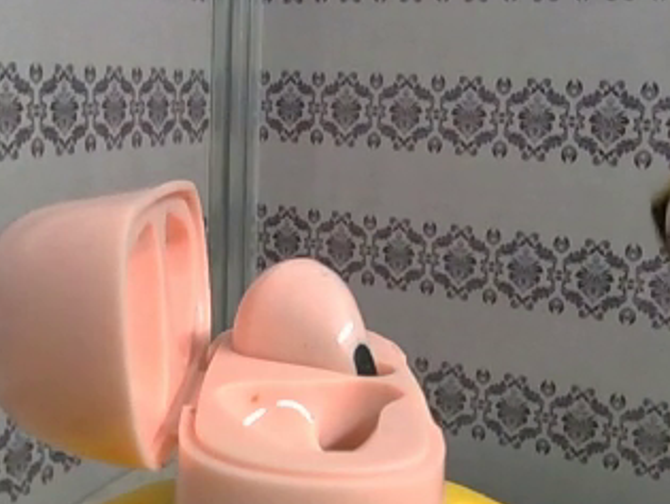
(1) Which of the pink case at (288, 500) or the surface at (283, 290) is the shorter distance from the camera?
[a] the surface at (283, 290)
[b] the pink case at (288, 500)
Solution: [b]
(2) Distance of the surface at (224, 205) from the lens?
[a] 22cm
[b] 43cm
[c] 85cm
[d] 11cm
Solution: [c]
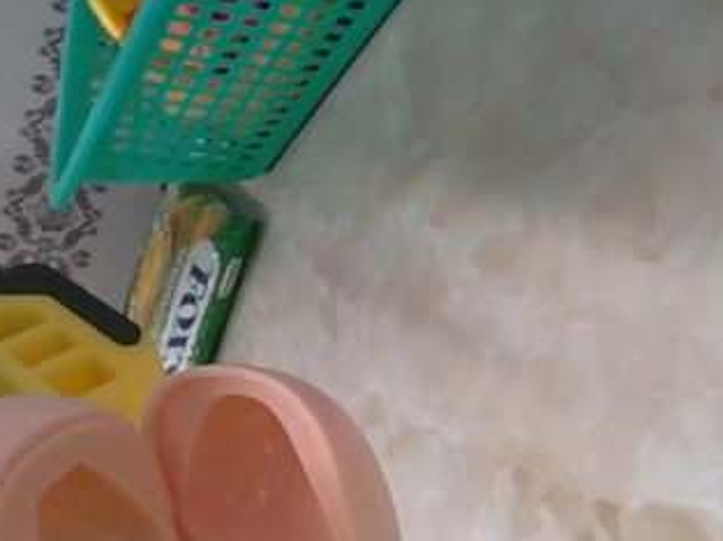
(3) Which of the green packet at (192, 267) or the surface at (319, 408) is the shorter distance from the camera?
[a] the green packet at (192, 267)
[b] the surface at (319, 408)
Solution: [b]
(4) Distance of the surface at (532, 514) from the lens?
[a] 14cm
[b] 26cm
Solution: [b]
